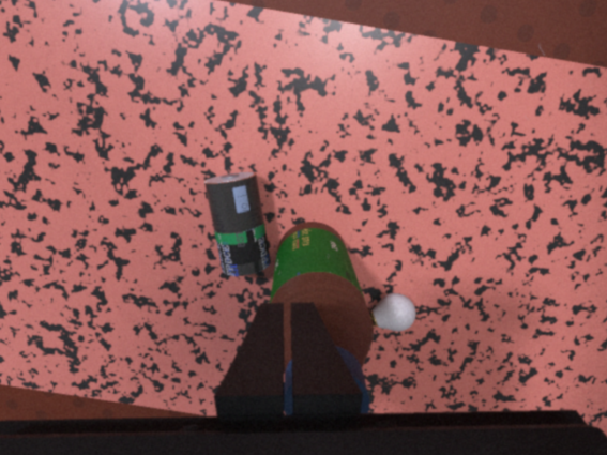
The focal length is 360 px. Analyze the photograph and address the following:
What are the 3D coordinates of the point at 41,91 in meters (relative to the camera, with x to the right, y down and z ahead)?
(-0.169, -0.088, 0.219)

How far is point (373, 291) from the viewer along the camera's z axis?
267 mm

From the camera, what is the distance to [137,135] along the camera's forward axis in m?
0.229

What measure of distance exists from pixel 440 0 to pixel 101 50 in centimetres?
20.8

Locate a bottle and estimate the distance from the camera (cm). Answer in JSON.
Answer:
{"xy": [332, 292], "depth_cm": 15.7}

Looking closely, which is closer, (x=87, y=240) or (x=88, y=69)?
(x=88, y=69)

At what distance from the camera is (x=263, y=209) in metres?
0.246

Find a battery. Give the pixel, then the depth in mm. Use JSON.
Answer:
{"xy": [238, 223], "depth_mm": 215}

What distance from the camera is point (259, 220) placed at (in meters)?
0.224

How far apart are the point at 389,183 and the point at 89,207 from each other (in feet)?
0.682

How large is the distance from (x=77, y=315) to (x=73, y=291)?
0.020 meters

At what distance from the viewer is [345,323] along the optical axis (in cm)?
14.7

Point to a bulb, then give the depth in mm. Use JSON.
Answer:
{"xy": [394, 313], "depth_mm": 246}

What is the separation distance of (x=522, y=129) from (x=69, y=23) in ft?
0.956

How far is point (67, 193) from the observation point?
0.788ft

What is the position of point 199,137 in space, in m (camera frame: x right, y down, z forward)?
(-0.069, -0.059, 0.230)

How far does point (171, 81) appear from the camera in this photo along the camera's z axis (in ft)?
0.719

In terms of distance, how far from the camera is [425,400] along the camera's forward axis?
0.978 ft
